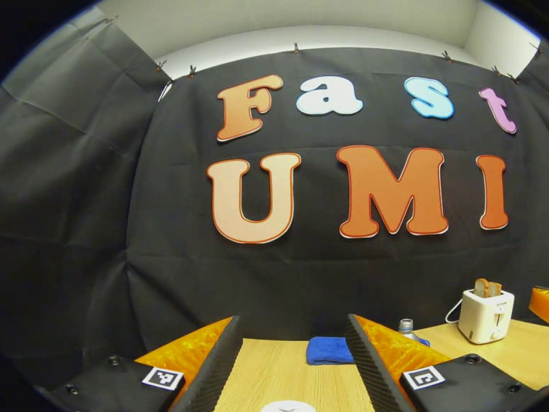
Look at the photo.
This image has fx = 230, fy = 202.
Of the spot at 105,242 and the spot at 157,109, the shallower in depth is the spot at 105,242.
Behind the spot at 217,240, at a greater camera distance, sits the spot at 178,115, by 0.132 m.
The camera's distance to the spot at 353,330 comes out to 0.115 m.
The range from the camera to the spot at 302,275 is 0.653 m.
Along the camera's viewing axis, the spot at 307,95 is 0.740 m out.
